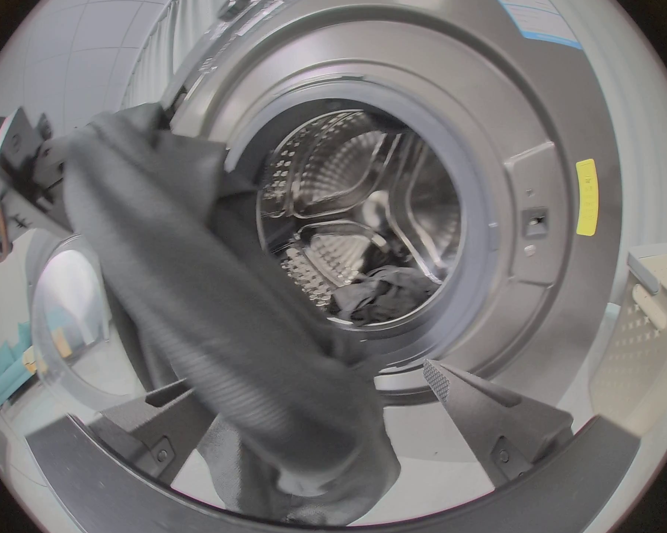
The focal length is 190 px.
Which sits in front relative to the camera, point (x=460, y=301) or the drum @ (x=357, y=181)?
point (x=460, y=301)
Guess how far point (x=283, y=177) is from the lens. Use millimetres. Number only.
480
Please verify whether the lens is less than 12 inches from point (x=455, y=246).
No.
